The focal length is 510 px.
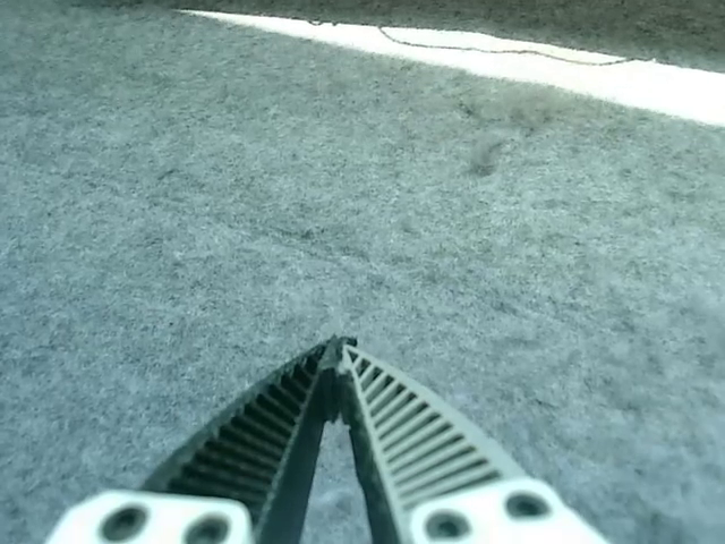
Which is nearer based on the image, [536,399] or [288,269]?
[536,399]

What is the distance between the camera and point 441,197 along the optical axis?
24.7cm

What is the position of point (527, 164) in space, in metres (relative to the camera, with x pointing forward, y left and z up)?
(0.256, -0.082, 0.053)

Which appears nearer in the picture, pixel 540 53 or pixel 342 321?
pixel 342 321

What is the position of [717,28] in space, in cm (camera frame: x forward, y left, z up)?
(31.2, -21.8, 14.9)

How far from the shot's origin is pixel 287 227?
0.244 meters

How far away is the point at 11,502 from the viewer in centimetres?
18.0

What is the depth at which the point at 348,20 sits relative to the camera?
1.124 feet

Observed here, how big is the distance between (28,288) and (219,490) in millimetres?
202

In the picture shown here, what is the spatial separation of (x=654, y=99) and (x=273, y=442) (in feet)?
0.928

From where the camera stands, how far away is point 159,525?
6.7cm

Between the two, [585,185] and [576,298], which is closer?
[576,298]

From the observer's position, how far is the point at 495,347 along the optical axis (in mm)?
201

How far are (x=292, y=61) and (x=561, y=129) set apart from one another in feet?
0.545

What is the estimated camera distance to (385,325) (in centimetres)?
21.0

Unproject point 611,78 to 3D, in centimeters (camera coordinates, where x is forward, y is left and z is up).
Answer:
(29.0, -14.0, 10.9)

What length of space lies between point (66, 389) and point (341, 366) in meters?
0.141

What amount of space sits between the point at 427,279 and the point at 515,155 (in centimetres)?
8.9

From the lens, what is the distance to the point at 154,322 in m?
0.218

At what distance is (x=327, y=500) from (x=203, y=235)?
0.134 meters

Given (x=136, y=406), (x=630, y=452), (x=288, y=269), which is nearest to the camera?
(x=630, y=452)

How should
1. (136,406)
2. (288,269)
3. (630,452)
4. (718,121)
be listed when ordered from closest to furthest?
1. (630,452)
2. (136,406)
3. (288,269)
4. (718,121)

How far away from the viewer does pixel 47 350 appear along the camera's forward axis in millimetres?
214
